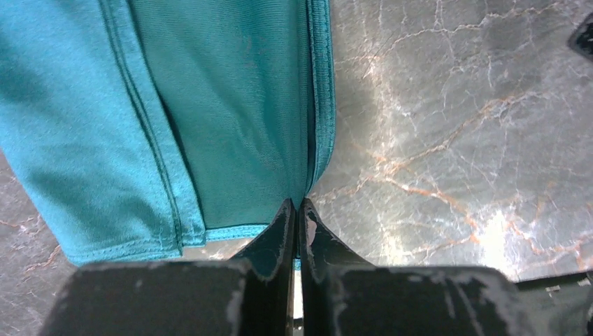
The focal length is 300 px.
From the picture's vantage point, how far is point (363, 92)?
0.142 m

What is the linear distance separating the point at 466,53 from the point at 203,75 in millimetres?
120

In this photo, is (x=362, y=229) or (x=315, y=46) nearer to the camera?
(x=315, y=46)

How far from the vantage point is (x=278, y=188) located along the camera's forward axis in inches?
6.42

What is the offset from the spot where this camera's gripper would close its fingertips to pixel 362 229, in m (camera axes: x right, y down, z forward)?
(0.038, 0.017, 0.026)

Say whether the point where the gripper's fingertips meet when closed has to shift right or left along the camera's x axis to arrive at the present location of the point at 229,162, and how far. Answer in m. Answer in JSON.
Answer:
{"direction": "left", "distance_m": 0.036}

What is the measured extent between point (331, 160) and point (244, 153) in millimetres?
45

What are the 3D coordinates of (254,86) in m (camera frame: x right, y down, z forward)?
(-0.022, -0.038, 0.141)

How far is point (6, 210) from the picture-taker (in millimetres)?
169

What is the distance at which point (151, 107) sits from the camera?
14.5 centimetres

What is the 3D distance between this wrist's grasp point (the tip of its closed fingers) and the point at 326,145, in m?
0.034

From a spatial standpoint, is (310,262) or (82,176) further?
(82,176)

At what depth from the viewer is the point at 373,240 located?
0.586 ft

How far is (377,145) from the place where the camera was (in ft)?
0.504

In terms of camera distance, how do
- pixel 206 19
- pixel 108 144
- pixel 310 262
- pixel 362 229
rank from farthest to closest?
pixel 362 229 → pixel 108 144 → pixel 206 19 → pixel 310 262

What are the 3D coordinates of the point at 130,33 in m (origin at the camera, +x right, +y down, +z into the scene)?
(-0.075, -0.059, 0.131)

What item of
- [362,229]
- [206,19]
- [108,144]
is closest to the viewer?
[206,19]

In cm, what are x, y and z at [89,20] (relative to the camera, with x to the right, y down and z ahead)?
(-9.0, -6.3, 12.8)

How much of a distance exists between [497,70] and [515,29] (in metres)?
0.017

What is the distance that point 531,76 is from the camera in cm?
14.0

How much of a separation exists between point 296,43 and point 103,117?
0.099 meters

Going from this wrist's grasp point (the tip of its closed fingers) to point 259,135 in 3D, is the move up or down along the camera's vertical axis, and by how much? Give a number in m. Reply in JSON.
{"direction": "up", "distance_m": 0.035}

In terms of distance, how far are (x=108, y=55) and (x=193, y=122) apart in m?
0.045

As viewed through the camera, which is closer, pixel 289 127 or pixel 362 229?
pixel 289 127

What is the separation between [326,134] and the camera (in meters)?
0.149

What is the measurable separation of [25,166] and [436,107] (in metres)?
0.203

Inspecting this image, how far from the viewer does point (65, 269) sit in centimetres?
18.7
